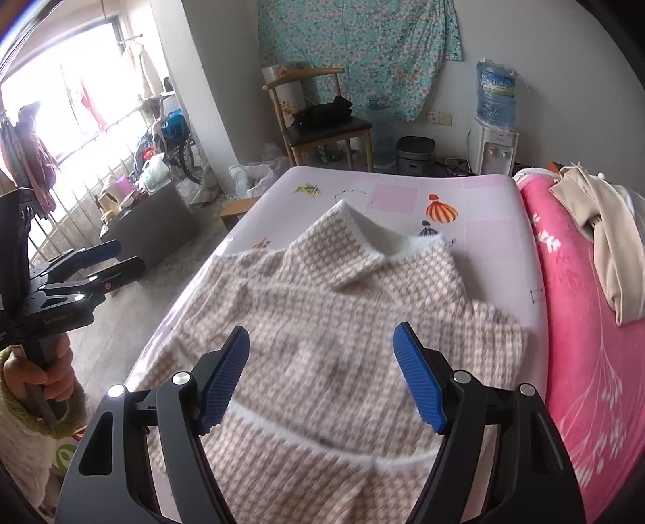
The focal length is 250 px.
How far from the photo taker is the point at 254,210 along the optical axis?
1.771ft

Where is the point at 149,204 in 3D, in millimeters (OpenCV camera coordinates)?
(-947, -339, 1098)

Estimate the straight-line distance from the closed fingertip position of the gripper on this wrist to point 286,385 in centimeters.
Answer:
14.6

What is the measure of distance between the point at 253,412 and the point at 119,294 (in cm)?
160.3

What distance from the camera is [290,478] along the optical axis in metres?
0.172

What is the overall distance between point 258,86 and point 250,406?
5.923ft

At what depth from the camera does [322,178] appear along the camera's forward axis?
57.6cm

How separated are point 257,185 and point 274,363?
1228 mm

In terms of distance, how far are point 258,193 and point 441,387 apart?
4.540ft

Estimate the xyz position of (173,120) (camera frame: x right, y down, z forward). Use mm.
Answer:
(-1076, -1068, 1342)

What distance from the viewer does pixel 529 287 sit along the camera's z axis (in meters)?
0.251

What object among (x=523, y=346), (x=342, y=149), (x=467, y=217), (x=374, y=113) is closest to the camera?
(x=523, y=346)

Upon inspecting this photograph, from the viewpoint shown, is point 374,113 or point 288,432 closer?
point 288,432

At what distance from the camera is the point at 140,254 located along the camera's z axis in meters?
1.185

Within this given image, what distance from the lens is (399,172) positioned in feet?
4.524

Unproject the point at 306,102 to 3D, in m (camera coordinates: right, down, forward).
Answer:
(-0.100, -1.146, 1.465)

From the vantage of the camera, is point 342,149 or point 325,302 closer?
point 325,302

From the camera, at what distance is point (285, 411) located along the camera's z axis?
0.716ft

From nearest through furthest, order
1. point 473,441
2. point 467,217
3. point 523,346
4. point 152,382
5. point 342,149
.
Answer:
point 473,441 < point 523,346 < point 152,382 < point 467,217 < point 342,149

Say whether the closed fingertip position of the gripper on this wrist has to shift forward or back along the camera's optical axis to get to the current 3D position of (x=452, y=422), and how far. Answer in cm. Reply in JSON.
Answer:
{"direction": "back", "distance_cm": 7.3}

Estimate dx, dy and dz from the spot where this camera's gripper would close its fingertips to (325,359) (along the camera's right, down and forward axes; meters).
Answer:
(0.003, 0.063, 0.121)

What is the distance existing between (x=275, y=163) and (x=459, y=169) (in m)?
1.217

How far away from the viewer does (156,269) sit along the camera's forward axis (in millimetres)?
1288

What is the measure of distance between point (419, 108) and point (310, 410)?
1.649 m

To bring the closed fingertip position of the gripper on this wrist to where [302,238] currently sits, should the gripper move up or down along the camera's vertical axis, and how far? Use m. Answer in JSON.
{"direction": "up", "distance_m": 0.079}

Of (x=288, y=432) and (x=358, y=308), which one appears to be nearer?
(x=288, y=432)

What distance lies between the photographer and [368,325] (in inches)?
10.56
